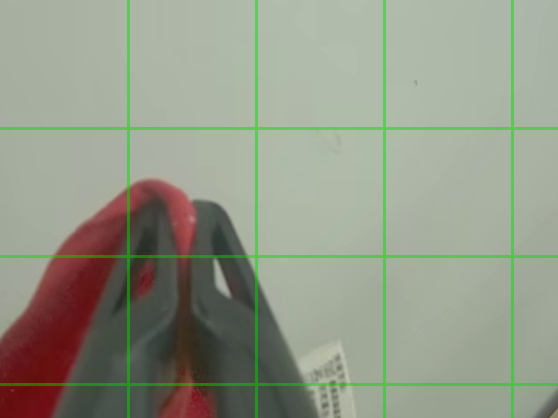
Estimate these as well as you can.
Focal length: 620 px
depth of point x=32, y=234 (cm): 46.3
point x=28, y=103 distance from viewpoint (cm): 41.7
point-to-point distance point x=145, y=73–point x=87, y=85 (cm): 4.7
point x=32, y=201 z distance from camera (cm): 45.1
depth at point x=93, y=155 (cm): 46.4
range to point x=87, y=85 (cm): 43.8
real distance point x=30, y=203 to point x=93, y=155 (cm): 6.3
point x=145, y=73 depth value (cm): 46.1
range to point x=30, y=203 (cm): 45.1
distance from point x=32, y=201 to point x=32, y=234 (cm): 2.9
